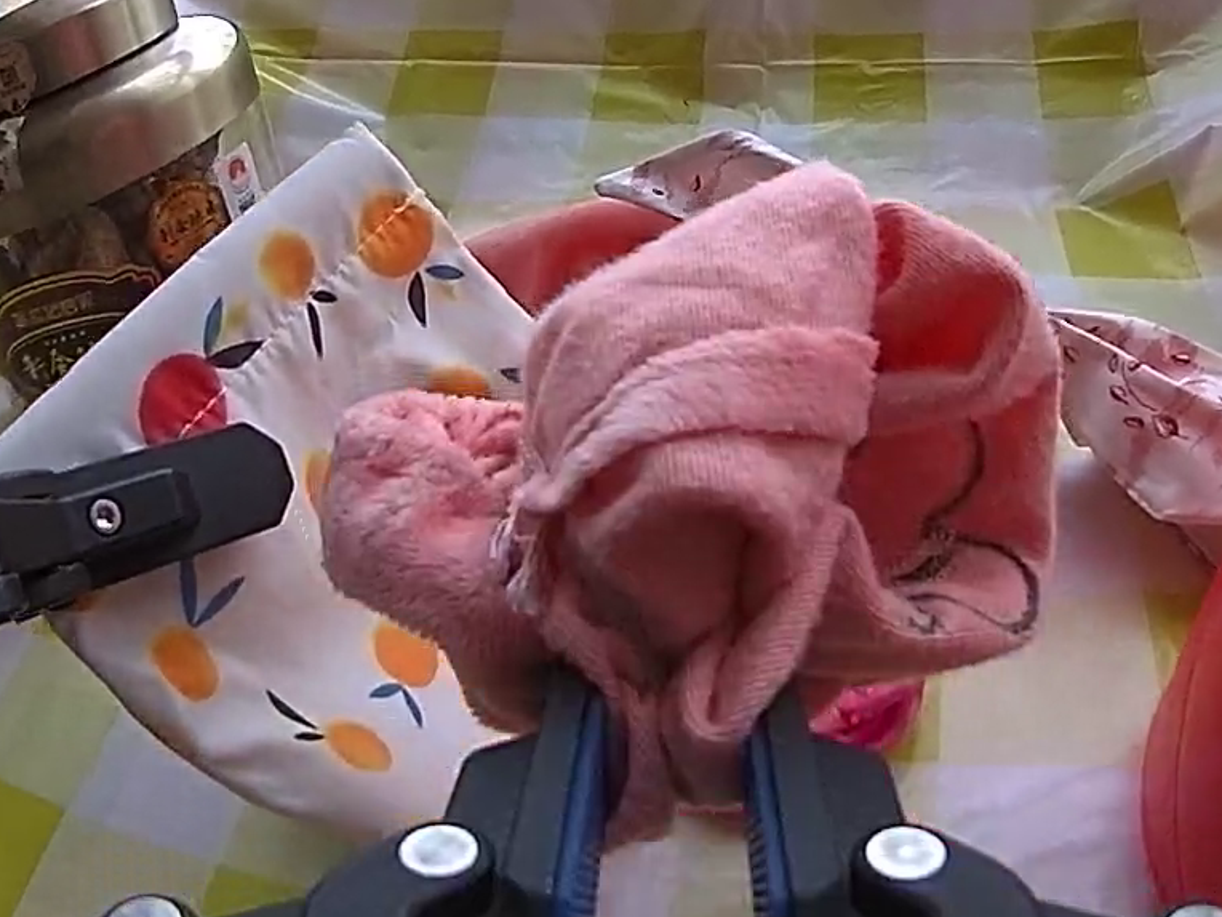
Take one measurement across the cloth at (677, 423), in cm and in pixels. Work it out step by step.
True span ≈ 6.2 cm
Opposite edges: (591, 271), (832, 693)
Span in pixels = √((832 − 591)² + (693 − 271)²) = 486 px
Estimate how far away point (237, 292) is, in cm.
17.3
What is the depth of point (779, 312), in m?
0.121
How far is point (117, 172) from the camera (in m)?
0.259
